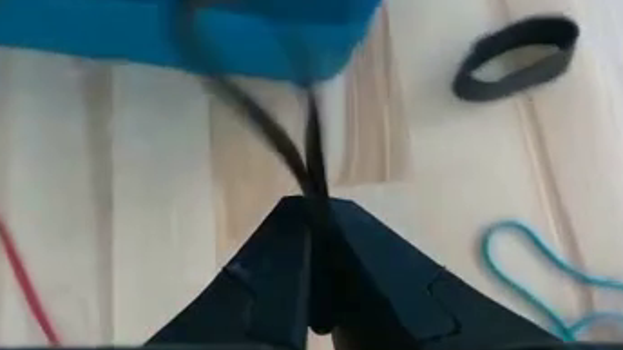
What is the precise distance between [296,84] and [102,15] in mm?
89

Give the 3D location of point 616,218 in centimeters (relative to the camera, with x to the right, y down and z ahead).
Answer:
(12.5, 1.7, 25.2)

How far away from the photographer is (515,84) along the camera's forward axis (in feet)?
0.848

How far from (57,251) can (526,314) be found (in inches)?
7.57

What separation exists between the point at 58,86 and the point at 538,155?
21.7 cm

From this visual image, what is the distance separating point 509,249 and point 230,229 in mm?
115

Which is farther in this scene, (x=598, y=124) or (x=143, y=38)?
(x=598, y=124)

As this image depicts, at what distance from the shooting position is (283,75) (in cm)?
25.1

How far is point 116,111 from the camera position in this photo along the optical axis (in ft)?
0.856

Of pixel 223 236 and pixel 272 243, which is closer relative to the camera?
pixel 272 243

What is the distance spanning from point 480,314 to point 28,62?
10.23 inches

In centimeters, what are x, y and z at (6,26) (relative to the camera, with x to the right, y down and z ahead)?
(-12.9, -6.3, 23.5)

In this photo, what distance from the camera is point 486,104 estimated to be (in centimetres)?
26.5

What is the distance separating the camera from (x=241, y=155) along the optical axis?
0.842 ft

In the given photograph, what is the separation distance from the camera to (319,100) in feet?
0.867

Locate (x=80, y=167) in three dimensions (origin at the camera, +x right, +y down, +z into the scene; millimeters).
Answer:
(-102, -3, 254)

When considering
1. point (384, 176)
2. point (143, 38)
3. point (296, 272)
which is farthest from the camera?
point (384, 176)

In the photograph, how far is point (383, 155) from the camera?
0.846 feet

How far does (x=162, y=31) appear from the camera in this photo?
221mm

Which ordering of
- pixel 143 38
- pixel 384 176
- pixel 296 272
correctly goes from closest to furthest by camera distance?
pixel 296 272 → pixel 143 38 → pixel 384 176

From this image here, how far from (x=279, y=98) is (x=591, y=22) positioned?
0.489 feet

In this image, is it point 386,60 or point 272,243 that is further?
point 386,60

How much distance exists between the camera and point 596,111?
0.265 m
